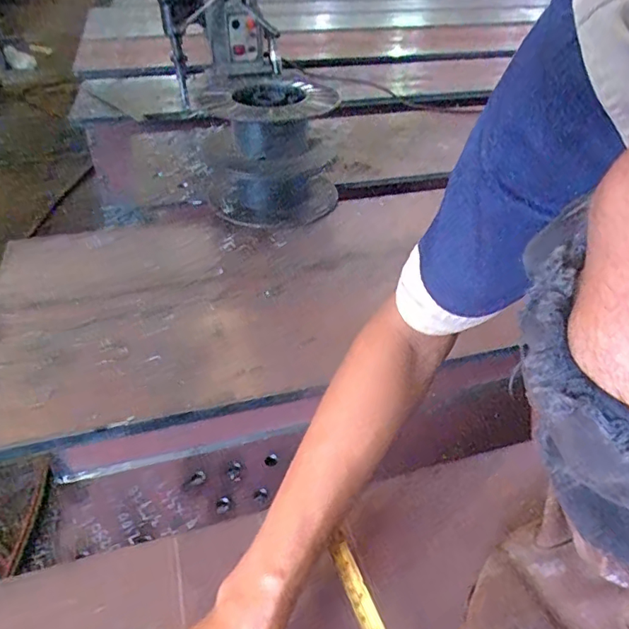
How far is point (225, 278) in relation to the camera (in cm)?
85.9

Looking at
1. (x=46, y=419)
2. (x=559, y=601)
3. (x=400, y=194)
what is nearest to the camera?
(x=559, y=601)

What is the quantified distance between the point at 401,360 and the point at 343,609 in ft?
0.69

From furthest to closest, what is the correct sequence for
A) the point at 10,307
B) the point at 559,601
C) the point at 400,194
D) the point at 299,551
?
the point at 400,194 → the point at 10,307 → the point at 559,601 → the point at 299,551

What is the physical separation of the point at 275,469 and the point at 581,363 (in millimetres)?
919

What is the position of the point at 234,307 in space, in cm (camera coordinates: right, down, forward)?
(-12.6, -1.2, 80.7)

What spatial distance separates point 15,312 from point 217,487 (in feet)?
1.59

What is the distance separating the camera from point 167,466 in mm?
1024

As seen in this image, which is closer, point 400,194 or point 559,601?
point 559,601

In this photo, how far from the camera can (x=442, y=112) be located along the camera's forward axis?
164.5 cm

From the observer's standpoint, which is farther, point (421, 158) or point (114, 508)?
point (421, 158)

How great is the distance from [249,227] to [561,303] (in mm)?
843

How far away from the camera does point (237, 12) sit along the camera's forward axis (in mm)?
1705

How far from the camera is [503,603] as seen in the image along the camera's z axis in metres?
0.40

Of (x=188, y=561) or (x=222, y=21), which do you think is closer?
(x=188, y=561)

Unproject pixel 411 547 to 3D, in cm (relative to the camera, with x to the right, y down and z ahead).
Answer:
(9.8, 23.5, 52.1)

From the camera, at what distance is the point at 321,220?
40.53 inches

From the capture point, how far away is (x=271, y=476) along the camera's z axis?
1.01 meters

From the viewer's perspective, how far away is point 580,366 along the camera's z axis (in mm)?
168

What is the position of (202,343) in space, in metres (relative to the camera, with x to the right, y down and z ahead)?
(-0.161, 0.041, 0.741)

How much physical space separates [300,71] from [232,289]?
1.50m

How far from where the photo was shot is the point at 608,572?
360 mm

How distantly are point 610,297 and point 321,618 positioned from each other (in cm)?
37.0
